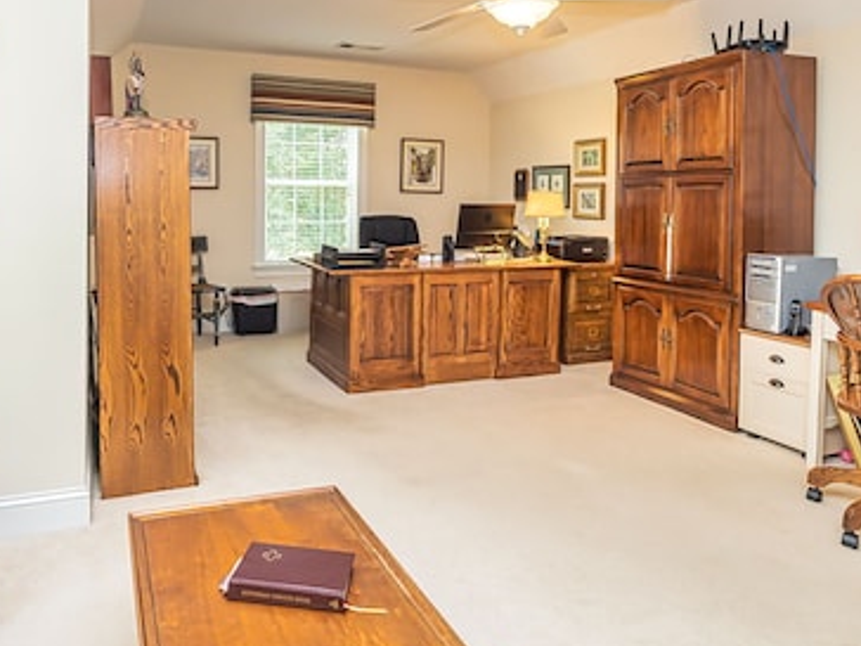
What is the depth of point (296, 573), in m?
1.40
